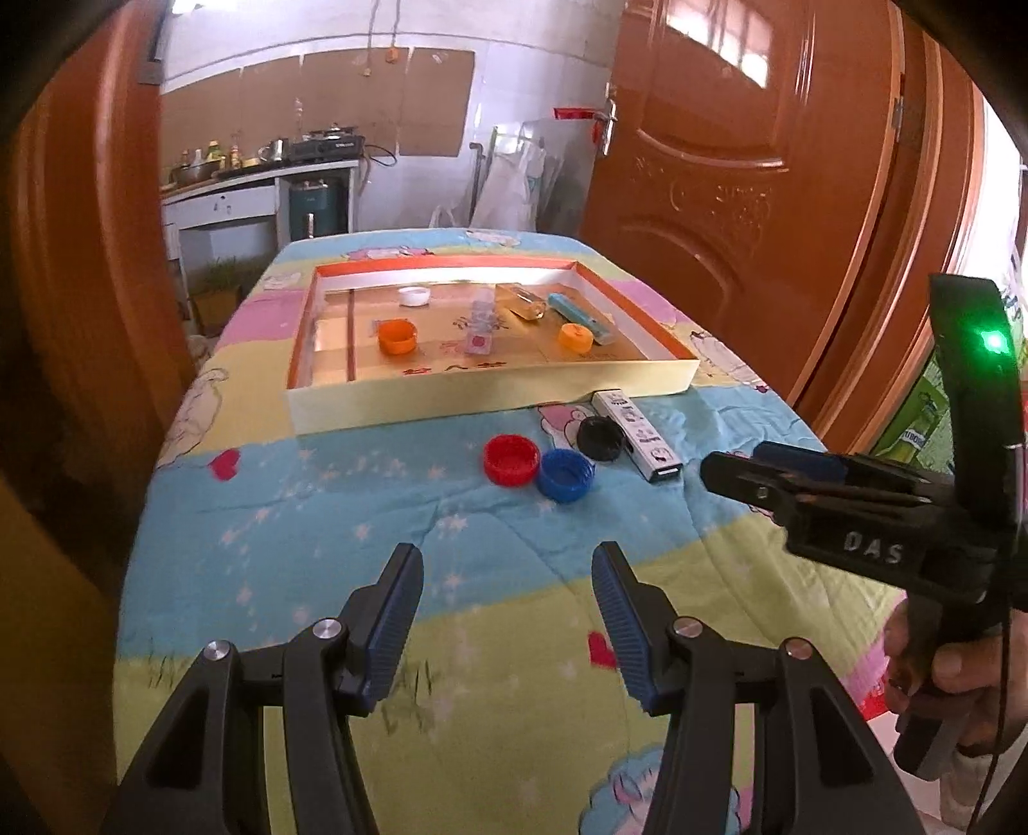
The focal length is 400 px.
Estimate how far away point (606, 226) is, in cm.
95.3
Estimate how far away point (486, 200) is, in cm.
141.6
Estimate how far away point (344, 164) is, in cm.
113.8
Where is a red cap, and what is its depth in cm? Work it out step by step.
Pixel: (512, 456)
Endpoints: (484, 460), (539, 460)
Size in the image = 539 − 484 = 55 px
Actual size ≈ 3.0 cm
Distance = focal length × actual size ÷ size in the image = 400 × 3.0 ÷ 55 = 21.8 cm
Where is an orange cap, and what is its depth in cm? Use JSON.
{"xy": [398, 337], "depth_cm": 28.2}
